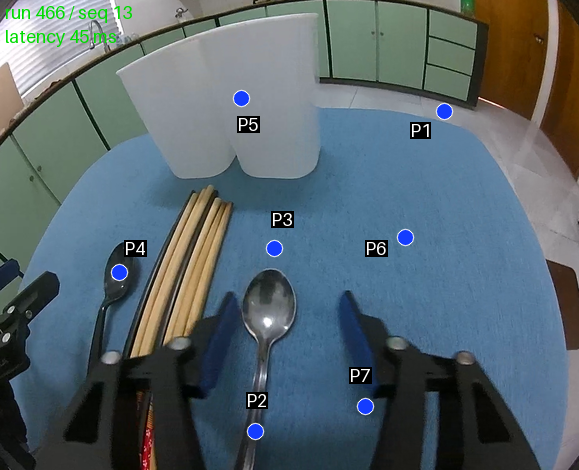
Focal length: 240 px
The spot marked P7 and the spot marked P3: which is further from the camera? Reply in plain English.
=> I think the spot marked P3.
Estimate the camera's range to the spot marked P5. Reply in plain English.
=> About 136 mm.
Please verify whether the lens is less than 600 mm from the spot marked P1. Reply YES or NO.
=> NO
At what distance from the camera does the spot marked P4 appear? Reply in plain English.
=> Looks like 141 mm.
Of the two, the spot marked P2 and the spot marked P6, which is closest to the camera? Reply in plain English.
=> The spot marked P2 is closer to the camera.
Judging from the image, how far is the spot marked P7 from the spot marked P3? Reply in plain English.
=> Close to 106 mm.
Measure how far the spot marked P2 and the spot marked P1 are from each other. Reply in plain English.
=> roughly 1879 mm
